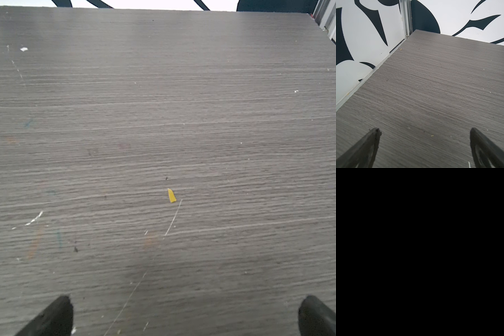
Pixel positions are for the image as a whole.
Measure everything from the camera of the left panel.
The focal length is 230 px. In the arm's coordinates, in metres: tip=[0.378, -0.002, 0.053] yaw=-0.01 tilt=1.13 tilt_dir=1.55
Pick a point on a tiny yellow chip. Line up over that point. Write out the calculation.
Tiny yellow chip: pixel (172, 196)
Where the gripper would land: (183, 324)
Offset right in the image ≈ -0.009 m
Offset up in the image ≈ 0.077 m
Image right, in the arm's axes = (cos(yaw), sin(yaw)) = (cos(-0.01), sin(-0.01)) = (1.000, -0.010)
Image up, in the arm's axes = (-sin(yaw), cos(yaw)) = (0.010, 1.000)
Move = offset right · image right + offset up · image up = -0.009 · (1.000, -0.010) + 0.077 · (0.010, 1.000) = (-0.008, 0.077) m
Goal = tip + move = (0.378, -0.002) + (-0.008, 0.077) = (0.370, 0.075) m
Distance to move = √((-0.008)² + 0.077²) = 0.077 m
Lined up before the move (within 0.02 m)? 0.077 ≥ 0.02, so no
